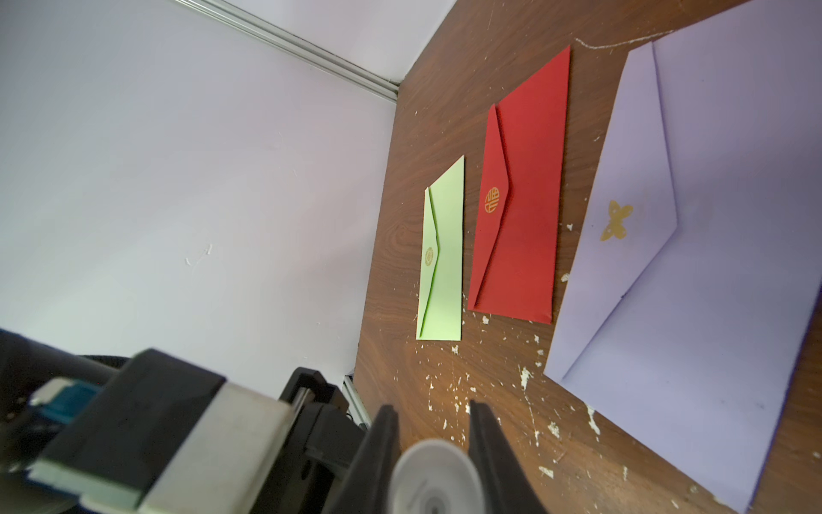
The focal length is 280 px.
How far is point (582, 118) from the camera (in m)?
0.251
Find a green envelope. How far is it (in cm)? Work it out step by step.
Location: (438, 311)
Endpoints: (438, 340), (445, 172)
Span in the image = √((445 − 438)² + (340 − 172)²) = 168 px
Physical span ≈ 25.0 cm
Distance from the camera = focal length × physical span ÷ span in the image = 280 × 25.0 ÷ 168 = 41.7 cm
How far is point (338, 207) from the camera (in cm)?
75.8
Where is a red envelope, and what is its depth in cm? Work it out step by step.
Location: (518, 218)
Endpoints: (509, 316), (525, 81)
Span in the image = √((525 − 509)² + (316 − 81)²) = 236 px
Physical span ≈ 25.0 cm
Distance from the camera = focal length × physical span ÷ span in the image = 280 × 25.0 ÷ 236 = 29.7 cm
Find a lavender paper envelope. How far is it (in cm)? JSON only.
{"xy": [689, 300], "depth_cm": 16.0}
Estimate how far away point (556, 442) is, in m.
0.216
